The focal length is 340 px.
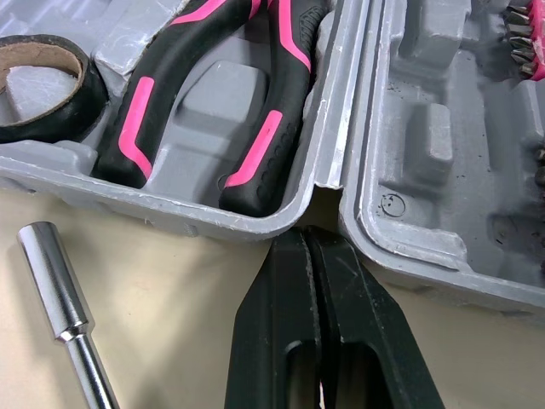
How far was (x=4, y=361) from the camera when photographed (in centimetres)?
8.0

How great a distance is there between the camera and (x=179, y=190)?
9.9cm

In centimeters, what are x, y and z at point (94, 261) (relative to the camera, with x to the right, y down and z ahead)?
(-5.0, 1.5, 9.2)

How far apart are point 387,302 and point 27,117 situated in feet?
0.353

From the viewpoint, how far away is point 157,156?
0.341 ft

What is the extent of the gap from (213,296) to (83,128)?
0.205 ft

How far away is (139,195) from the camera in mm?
79

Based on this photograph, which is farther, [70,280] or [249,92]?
[249,92]

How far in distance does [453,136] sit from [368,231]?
0.063m

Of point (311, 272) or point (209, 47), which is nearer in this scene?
point (311, 272)

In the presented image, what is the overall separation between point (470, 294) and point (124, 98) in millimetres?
105

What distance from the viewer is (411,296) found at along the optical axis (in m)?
0.094

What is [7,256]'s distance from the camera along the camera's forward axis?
3.54 inches

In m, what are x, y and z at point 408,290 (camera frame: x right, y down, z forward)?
(0.038, 0.023, 0.094)

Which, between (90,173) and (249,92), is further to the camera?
(249,92)

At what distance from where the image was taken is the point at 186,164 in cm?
10.3

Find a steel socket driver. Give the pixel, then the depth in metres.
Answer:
(56, 280), 0.082 metres

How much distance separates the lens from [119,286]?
90 millimetres
